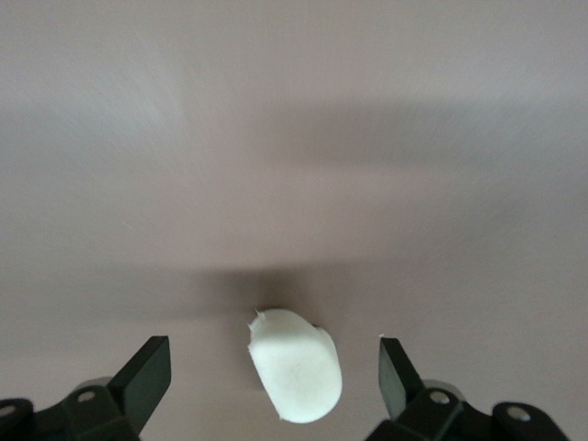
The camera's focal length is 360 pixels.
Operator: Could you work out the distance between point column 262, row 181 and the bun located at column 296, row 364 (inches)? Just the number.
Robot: 3.8
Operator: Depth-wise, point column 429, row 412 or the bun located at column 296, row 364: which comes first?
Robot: point column 429, row 412
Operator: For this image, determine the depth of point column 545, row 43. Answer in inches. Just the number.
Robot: 6.8
